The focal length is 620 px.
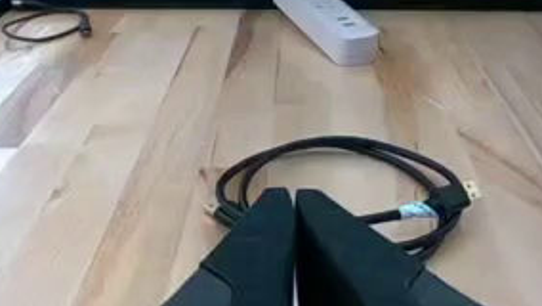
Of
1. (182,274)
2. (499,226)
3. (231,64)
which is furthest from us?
(231,64)

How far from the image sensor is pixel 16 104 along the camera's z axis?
1.694 feet

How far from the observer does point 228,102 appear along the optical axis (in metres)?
0.52

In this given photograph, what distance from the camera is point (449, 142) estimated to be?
461 millimetres

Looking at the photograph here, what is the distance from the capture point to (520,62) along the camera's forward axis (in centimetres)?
59.2

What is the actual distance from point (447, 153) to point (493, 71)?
166 mm

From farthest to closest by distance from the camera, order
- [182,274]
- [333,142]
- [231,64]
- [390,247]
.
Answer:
1. [231,64]
2. [333,142]
3. [182,274]
4. [390,247]

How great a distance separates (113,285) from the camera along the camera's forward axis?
329 mm

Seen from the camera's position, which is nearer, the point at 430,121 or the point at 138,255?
the point at 138,255

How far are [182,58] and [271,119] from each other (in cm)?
15.9

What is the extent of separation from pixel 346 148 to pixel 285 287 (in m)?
0.38

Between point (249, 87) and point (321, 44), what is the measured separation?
103 mm

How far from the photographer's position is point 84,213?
38.4 centimetres

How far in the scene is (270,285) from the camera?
0.07 meters

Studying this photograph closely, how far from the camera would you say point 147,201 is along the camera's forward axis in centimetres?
39.5

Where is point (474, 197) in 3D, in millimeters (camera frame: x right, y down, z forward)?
(127, 27, 398)

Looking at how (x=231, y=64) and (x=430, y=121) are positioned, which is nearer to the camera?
(x=430, y=121)

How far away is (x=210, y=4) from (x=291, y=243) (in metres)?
0.69

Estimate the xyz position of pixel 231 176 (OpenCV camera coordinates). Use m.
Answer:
(-0.027, 0.015, 0.413)

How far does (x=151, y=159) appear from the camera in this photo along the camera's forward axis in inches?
17.28

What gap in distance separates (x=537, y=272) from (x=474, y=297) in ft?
0.14

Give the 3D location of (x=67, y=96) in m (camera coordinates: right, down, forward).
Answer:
(-0.178, -0.049, 0.527)

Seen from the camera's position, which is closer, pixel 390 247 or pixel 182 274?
pixel 390 247
